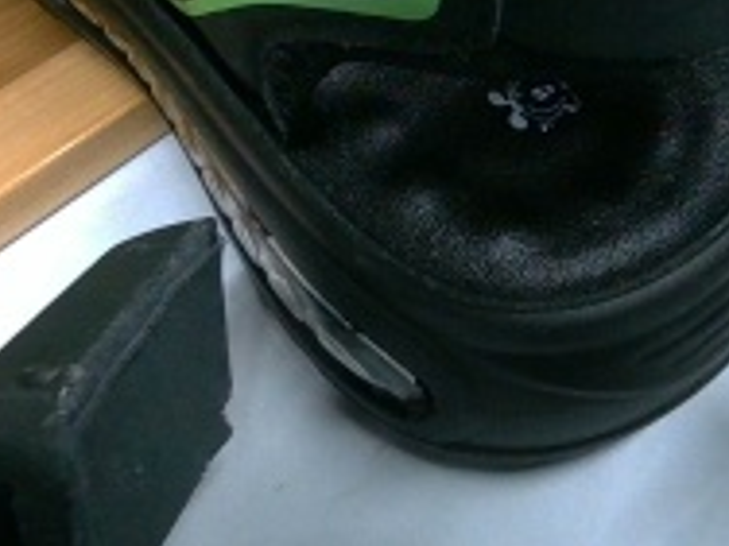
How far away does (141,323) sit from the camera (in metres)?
0.08

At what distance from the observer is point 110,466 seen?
2.80 inches

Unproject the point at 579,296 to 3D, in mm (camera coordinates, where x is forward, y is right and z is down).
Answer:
(89, 23, 3)

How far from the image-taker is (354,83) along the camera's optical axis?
10.6 cm

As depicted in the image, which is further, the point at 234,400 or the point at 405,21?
the point at 234,400

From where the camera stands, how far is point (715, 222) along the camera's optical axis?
0.09 metres

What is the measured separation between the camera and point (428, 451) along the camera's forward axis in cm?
11.6

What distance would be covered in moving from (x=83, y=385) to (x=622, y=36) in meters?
0.05

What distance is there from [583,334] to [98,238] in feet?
0.28

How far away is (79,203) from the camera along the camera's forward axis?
14.4 cm

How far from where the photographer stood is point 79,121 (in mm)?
141

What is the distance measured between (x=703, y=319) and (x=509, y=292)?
0.02 metres

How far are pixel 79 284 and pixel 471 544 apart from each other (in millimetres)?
59

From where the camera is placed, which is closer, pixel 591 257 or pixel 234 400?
pixel 591 257

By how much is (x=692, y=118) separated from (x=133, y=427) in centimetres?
7.1

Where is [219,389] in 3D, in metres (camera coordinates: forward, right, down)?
(0.095, -0.015, 0.012)

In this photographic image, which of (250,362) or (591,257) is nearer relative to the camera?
(591,257)

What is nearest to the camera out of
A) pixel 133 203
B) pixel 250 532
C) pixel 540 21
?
pixel 540 21

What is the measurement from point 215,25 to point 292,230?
2.4 centimetres

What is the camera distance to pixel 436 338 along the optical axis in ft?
0.31

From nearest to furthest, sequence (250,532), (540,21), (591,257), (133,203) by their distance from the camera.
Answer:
(540,21) < (591,257) < (250,532) < (133,203)

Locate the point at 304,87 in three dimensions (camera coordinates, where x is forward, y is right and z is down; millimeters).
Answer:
(98, -7, -22)

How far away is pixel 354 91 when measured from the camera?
0.11 meters
